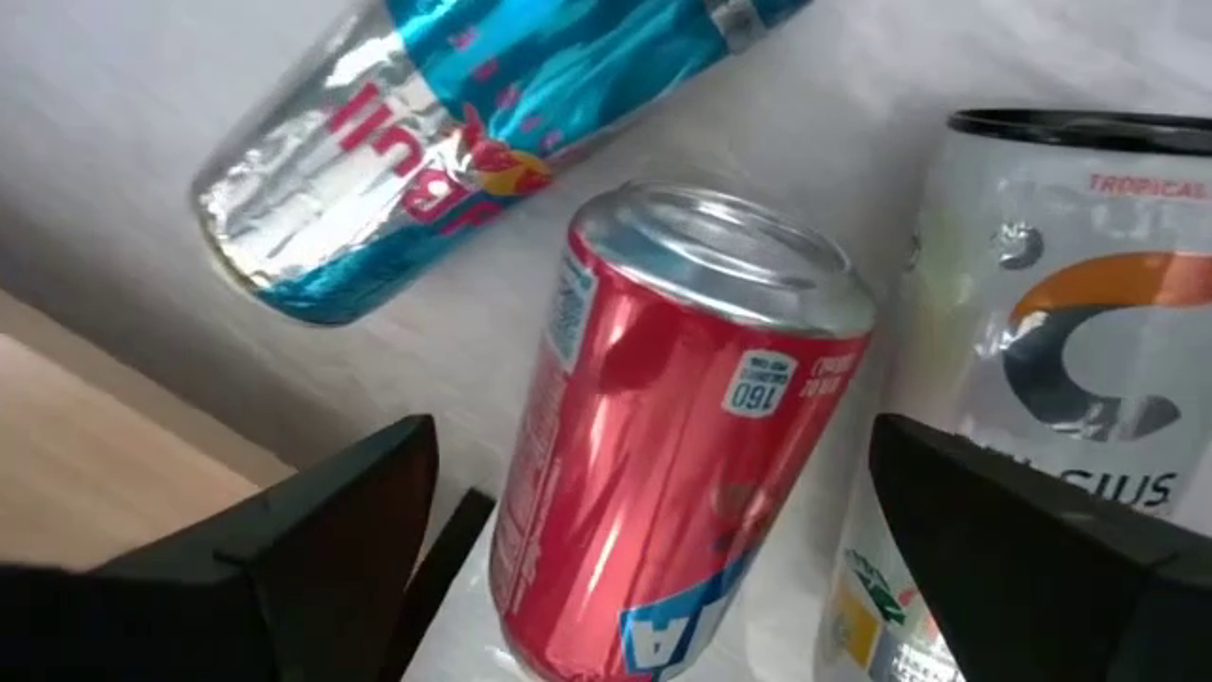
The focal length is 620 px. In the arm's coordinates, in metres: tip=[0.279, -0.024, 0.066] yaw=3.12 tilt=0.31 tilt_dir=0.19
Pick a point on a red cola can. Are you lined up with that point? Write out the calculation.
Red cola can: pixel (661, 455)
Where the gripper would land: (663, 441)
Error right in the image ≈ -0.001 m
Error up in the image ≈ -0.003 m
Image right, in the arm's axes = (cos(yaw), sin(yaw)) = (cos(3.12), sin(3.12)) = (-1.000, 0.022)
Image up, in the arm's axes = (-sin(yaw), cos(yaw)) = (-0.022, -1.000)
Move = error right · image right + error up · image up = -0.001 · (-1.000, 0.022) + (-0.003) · (-0.022, -1.000) = (0.001, 0.003) m
Target = tip + move = (0.279, -0.024) + (0.001, 0.003) = (0.280, -0.021) m
Distance to move = √(0.001² + 0.003²) = 0.003 m
Lined up (within 0.02 m)? 0.003 < 0.02, so yes
